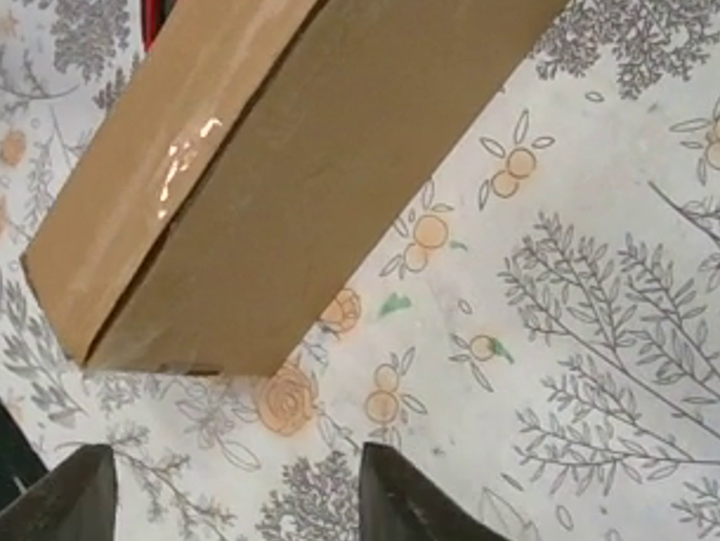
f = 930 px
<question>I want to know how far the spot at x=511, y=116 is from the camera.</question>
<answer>30.4 cm.</answer>
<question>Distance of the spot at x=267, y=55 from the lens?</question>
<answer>23.4 cm.</answer>
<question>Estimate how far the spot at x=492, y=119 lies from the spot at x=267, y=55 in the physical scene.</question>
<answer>9.8 cm.</answer>
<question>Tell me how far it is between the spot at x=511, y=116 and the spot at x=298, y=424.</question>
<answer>12.8 cm.</answer>
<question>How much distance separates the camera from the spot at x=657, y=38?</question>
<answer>28.2 cm.</answer>
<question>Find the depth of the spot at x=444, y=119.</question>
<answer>29.8 cm.</answer>
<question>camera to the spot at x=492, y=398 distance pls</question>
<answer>29.5 cm.</answer>
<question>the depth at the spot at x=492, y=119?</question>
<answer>30.8 cm.</answer>
